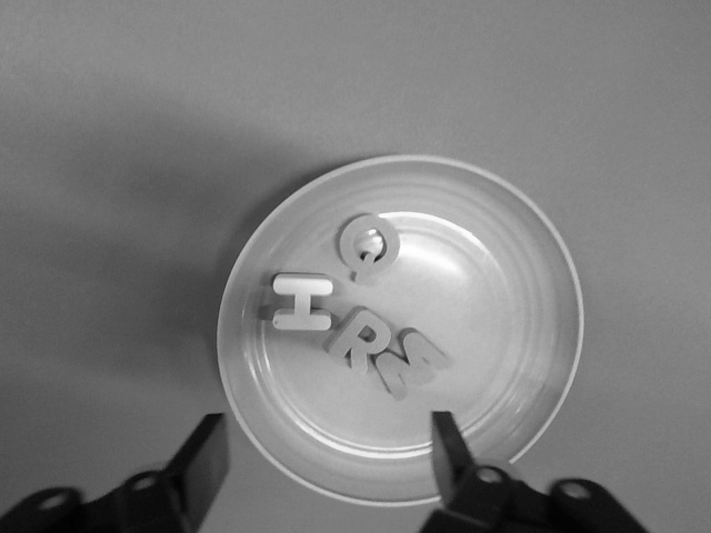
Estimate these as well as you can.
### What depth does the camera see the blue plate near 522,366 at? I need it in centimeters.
Approximately 25.1 centimetres.

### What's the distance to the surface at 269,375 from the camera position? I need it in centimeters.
Looks like 23.8 centimetres.

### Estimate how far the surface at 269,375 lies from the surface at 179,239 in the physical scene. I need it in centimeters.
Close to 8.8 centimetres.

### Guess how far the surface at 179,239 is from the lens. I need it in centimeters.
Approximately 22.7 centimetres.

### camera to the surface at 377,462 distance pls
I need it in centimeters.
Roughly 25.2 centimetres from the viewpoint.

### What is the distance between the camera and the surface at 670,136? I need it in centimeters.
Roughly 24.5 centimetres.

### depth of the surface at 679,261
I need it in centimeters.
Roughly 26.1 centimetres.

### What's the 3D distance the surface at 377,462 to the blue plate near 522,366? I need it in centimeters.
It comes to 10.2 centimetres.

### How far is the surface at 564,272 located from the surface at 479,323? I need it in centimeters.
Somewhere around 5.4 centimetres.

